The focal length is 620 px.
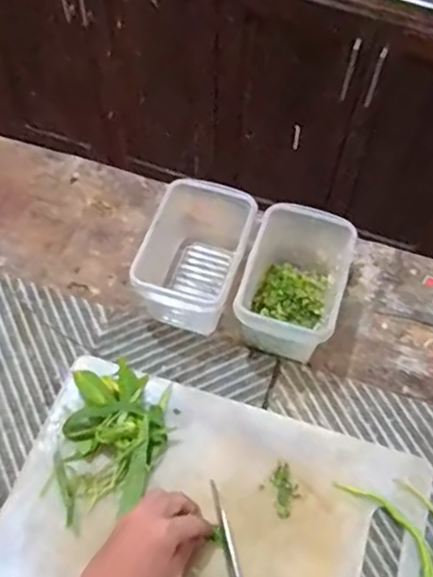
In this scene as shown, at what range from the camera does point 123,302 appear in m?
0.740

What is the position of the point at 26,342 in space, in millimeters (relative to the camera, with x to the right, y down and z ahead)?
(-216, 62, 712)

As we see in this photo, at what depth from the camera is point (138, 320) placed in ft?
2.373

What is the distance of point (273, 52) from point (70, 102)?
0.664m

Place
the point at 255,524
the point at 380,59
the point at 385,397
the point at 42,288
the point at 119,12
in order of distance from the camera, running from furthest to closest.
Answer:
the point at 119,12 > the point at 380,59 > the point at 42,288 > the point at 385,397 > the point at 255,524

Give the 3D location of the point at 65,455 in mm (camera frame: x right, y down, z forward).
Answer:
(-152, 169, 624)

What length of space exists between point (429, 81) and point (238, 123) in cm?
50.4

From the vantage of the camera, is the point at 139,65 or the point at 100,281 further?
the point at 139,65

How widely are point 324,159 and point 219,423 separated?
3.503 ft

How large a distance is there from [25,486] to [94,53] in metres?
1.263

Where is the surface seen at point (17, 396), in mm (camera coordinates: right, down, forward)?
(-214, 117, 672)

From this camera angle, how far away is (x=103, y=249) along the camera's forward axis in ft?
2.564

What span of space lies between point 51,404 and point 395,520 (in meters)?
0.373

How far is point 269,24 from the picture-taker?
1.381 meters

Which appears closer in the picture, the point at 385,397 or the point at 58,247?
the point at 385,397

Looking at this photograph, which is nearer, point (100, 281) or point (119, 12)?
point (100, 281)

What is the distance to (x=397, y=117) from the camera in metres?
1.394

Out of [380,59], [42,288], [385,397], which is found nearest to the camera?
[385,397]

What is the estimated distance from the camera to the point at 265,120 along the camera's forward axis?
1571 millimetres

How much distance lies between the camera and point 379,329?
727 millimetres

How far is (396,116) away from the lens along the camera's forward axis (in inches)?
54.83

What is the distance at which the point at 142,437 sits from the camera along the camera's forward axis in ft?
2.025

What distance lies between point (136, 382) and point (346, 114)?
1.002 meters
